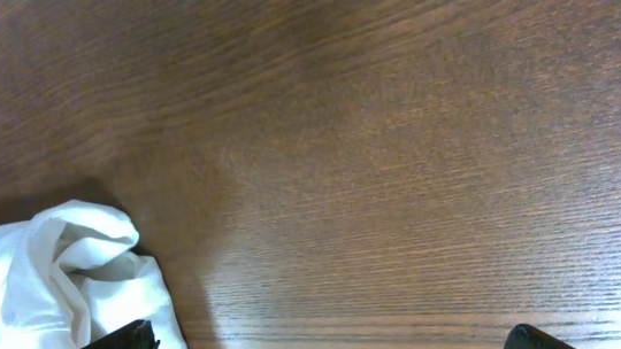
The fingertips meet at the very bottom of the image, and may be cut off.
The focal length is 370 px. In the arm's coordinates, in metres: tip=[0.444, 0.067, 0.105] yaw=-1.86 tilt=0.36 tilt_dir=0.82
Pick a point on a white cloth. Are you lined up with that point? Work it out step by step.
White cloth: at (61, 285)
Spot straight below the gripper: (399, 218)
Offset right in the picture ≈ -0.218 m
Offset up in the picture ≈ -0.062 m
Picture right, in the arm's axes = (cos(yaw), sin(yaw)) = (cos(-1.86), sin(-1.86)) = (-0.285, -0.958)
Picture up, in the arm's axes = (-sin(yaw), cos(yaw)) = (0.958, -0.285)
Move = offset right × picture right + offset up × picture up = -0.218 × (-0.285, -0.958) + (-0.062) × (0.958, -0.285) = (0.003, 0.227) m
New position = tip + move = (0.444, 0.067) + (0.003, 0.227) = (0.447, 0.294) m
Distance to move = √(0.003² + 0.227²) = 0.227 m
Lined up (within 0.02 m)? 0.227 ≥ 0.02, so no
